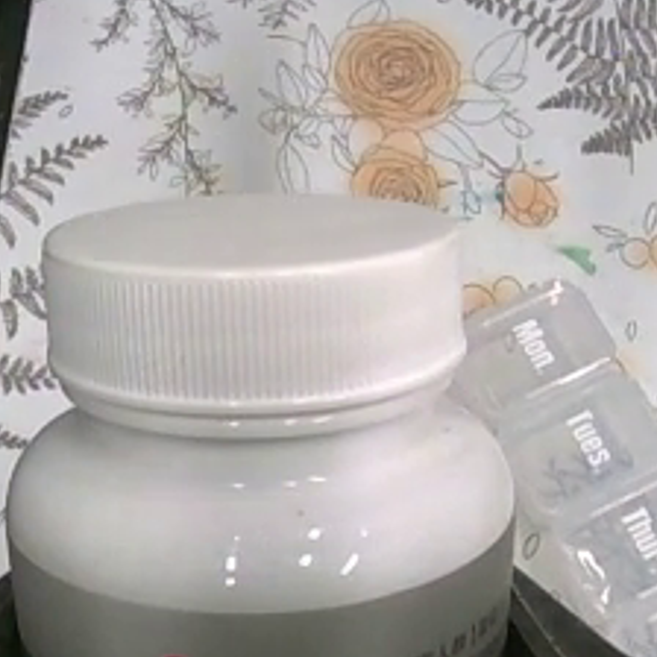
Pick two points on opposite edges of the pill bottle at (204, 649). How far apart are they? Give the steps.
Physical size ≈ 4.5 cm
Endpoints: (24, 649), (503, 649)
Size in pixels = 503 - 24 = 479 px
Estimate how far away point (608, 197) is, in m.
0.343
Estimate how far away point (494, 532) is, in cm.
10.6
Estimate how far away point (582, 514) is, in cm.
28.6
